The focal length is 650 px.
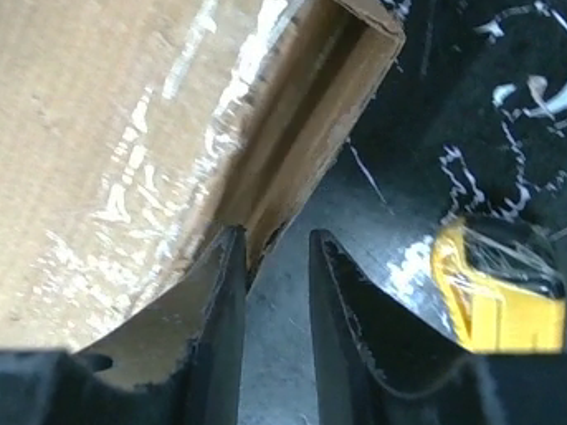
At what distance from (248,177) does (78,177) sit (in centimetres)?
4.0

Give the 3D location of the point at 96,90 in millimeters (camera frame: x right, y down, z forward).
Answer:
(-41, -27, 140)

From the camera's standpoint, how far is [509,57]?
15.6cm

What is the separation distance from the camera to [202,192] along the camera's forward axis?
139 millimetres

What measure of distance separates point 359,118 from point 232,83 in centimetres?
5.4

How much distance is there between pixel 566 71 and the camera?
0.153 meters

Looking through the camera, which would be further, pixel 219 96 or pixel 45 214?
pixel 45 214

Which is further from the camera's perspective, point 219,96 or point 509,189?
point 509,189

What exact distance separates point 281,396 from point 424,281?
2.45 inches

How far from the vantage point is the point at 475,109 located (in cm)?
16.2

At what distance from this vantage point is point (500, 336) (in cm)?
16.6

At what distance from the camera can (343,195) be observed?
18.2 centimetres

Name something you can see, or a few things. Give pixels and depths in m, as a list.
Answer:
- yellow utility knife [501,281]: 0.160 m

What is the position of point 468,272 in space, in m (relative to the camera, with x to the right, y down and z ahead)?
(0.046, 0.015, 0.163)

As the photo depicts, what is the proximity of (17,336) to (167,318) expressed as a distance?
3.74 inches

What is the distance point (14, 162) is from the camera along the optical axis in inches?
6.06

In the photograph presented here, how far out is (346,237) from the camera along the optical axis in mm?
186
